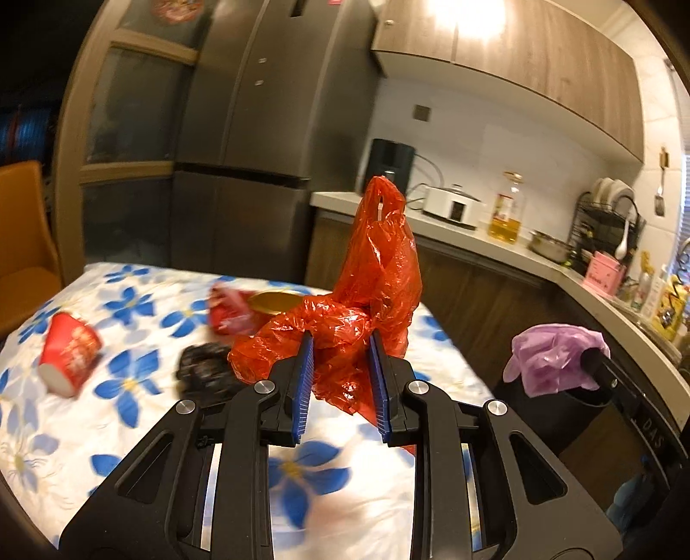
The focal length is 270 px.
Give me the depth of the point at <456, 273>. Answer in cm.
about 87.3 cm
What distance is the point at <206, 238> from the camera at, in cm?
about 101.1 cm
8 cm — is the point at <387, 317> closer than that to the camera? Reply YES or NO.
NO
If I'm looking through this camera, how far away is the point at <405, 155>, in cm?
about 112.2 cm
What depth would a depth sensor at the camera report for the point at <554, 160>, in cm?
about 101.7 cm
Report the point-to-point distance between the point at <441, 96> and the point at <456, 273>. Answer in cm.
about 102.3 cm
